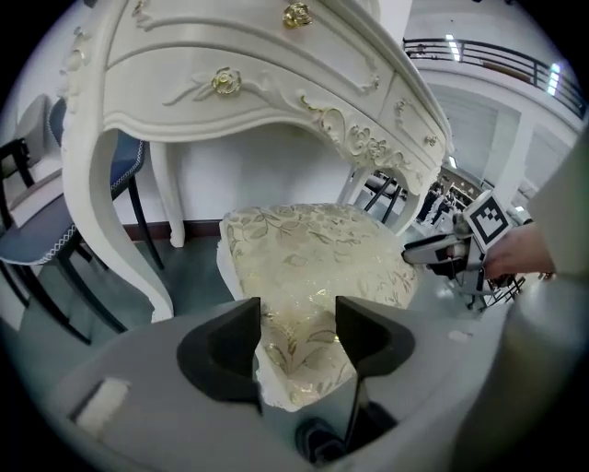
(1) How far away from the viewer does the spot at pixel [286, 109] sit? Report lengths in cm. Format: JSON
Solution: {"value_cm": 12.8}
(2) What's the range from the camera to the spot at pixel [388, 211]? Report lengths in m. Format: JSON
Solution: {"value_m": 0.931}
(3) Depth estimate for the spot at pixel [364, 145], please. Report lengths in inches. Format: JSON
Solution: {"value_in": 8.1}
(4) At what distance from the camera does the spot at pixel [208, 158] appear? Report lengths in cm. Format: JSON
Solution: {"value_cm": 43.2}
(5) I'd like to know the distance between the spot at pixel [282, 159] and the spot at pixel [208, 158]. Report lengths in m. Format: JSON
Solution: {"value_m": 0.302}
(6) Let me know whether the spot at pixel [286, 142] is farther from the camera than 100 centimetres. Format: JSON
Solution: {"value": false}
